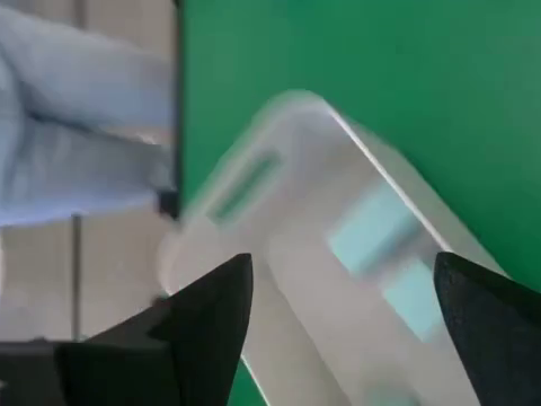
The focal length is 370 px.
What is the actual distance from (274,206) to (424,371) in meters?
0.14

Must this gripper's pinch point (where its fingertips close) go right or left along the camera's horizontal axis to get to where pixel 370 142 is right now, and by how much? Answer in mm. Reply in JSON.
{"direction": "right", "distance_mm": 28}

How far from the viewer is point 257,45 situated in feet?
0.88

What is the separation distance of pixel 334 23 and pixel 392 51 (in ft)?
0.15

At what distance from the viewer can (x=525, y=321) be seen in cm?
6.2

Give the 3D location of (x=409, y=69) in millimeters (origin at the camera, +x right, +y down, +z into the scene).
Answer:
(82, -78, 205)

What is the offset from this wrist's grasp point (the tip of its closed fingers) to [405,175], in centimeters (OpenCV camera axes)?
(4.7, -3.3, 7.0)

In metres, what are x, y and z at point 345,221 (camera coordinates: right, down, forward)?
(0.049, 0.012, 0.229)

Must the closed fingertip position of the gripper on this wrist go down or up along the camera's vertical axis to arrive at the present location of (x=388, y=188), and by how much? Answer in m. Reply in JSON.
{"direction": "up", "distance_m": 0.027}

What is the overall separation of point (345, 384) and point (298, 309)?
0.186 feet

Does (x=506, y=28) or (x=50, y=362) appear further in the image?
(x=506, y=28)

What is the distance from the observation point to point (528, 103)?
17.1 cm

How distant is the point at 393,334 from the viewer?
0.701 feet

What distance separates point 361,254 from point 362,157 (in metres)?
0.06

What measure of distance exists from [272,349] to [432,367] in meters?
0.10

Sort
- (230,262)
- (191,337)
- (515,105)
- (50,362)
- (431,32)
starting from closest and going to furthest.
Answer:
(50,362)
(191,337)
(230,262)
(515,105)
(431,32)

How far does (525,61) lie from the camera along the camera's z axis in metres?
0.17

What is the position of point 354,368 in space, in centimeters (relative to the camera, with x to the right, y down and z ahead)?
(5.5, 10.7, 22.9)

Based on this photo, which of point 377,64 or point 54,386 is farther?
point 377,64

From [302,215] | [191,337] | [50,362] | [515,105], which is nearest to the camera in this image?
[50,362]

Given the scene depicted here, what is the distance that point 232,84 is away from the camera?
28.0 centimetres

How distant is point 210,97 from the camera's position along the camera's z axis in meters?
0.29

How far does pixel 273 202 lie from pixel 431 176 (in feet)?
0.36

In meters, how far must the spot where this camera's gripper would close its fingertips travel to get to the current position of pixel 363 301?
0.13

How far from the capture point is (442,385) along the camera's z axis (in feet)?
0.65

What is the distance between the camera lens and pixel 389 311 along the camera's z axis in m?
0.21

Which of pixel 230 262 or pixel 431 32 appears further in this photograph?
pixel 431 32
